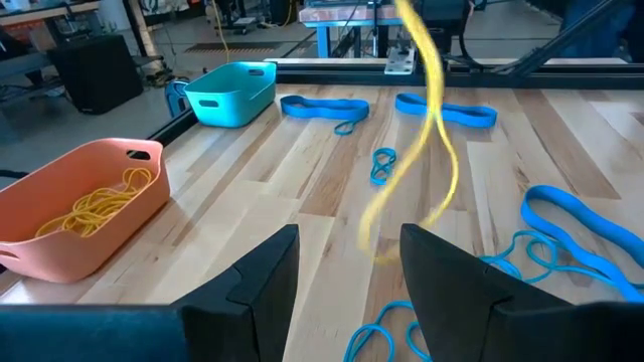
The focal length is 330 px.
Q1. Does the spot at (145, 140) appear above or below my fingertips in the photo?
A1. above

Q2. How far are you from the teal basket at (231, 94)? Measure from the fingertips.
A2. 40.3 cm

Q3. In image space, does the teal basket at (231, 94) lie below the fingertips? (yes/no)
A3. no

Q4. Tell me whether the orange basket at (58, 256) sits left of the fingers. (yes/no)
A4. yes

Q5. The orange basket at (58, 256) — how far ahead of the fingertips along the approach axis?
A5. 11.4 cm

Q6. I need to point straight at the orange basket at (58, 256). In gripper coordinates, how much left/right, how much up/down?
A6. 21.2 cm to the left, then 8.1 cm down

